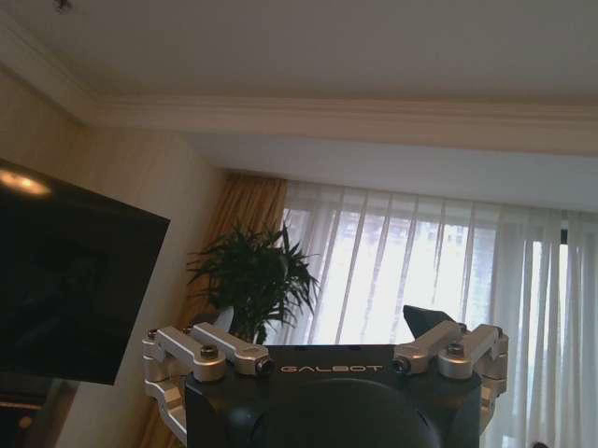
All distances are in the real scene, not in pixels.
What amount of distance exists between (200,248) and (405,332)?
5.222ft

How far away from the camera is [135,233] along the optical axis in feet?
6.623

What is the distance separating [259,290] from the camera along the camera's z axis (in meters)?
1.952

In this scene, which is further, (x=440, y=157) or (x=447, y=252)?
(x=447, y=252)

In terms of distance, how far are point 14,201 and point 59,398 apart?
110.3 centimetres

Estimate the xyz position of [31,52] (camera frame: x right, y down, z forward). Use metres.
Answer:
(-1.596, -1.039, 2.173)

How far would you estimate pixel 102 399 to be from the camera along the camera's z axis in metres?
2.153

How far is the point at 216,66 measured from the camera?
6.618 feet

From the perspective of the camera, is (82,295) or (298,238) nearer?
(82,295)

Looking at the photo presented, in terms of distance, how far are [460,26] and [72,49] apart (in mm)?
2093

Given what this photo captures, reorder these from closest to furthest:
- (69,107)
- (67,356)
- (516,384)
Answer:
(67,356) < (516,384) < (69,107)

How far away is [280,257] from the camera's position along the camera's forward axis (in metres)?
1.876

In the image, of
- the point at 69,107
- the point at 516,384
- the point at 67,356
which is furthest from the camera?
the point at 69,107

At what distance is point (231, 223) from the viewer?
2798mm

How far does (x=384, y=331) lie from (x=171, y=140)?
1.900 m

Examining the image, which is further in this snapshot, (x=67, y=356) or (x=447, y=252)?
(x=447, y=252)

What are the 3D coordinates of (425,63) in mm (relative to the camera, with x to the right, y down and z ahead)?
(564, -743, 1652)

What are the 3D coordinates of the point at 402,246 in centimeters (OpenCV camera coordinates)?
(72.7, 13.6, 263.0)

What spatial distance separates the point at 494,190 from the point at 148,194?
7.033 ft

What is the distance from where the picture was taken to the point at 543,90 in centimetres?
165.8

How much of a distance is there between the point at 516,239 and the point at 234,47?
213.0 cm

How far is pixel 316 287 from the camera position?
2.688m

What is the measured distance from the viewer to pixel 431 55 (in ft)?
5.254
